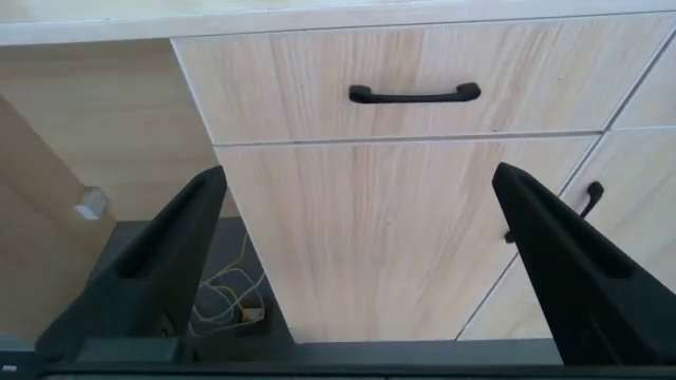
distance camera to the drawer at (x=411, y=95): 0.35 m
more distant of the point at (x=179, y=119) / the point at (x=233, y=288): the point at (x=233, y=288)
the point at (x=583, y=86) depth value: 0.36 m
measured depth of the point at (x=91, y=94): 0.93 m
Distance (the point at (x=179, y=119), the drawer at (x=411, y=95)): 0.85 m
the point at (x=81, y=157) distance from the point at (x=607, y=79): 1.33 m
